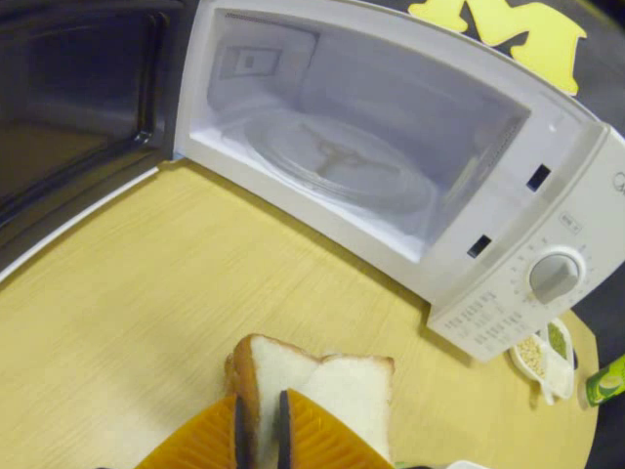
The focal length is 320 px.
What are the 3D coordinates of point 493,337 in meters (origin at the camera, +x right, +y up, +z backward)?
(0.161, -0.091, -0.223)

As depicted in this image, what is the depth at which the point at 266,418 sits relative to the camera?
0.377 feet

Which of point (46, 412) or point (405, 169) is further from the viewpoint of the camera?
point (405, 169)

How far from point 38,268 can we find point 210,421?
20.0cm

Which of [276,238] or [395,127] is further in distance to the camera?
[395,127]

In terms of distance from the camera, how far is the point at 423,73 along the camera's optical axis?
380mm

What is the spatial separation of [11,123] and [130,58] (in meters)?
0.117

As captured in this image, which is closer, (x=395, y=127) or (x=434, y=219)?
(x=434, y=219)

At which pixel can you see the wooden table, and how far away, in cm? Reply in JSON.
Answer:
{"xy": [92, 326], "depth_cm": 16.1}

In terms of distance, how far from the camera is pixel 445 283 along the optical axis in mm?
259

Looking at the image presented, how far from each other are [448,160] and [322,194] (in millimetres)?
246

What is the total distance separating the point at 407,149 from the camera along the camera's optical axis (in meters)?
0.454

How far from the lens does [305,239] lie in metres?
0.302

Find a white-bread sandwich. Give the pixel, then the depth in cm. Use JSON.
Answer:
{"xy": [346, 384], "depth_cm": 14.4}

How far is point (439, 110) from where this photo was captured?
39.8cm

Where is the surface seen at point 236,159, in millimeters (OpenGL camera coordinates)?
(-73, 87, -301)

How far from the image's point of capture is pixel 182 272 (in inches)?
8.83

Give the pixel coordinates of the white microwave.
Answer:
(551,208)

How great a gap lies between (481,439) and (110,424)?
0.955 ft

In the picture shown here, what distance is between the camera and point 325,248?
0.302m
